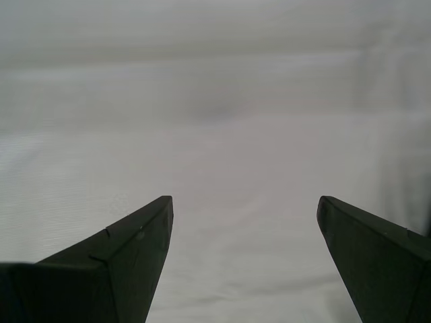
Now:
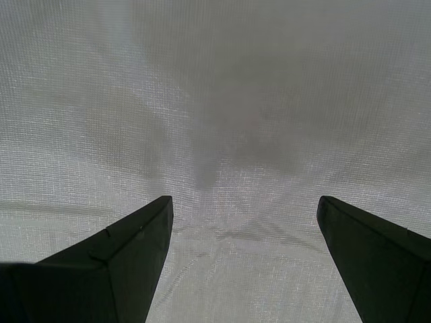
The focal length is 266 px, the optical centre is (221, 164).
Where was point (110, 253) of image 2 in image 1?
on the gripper
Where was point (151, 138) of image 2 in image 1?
out of view
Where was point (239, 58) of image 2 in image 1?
out of view
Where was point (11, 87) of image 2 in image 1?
out of view
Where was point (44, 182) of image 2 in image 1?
out of view
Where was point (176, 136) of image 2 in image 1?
out of view
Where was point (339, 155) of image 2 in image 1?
hidden
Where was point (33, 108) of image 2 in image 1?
out of view
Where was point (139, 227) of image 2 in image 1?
on the gripper
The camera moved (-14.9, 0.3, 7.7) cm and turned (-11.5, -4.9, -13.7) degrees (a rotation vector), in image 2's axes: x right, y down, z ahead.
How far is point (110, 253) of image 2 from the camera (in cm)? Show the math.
Match in image 1: it moves with the camera, so can't triangulate
Depth ~ 6.0 cm
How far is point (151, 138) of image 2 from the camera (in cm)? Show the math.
Match in image 1: out of view, so can't triangulate
Depth ~ 11.9 cm
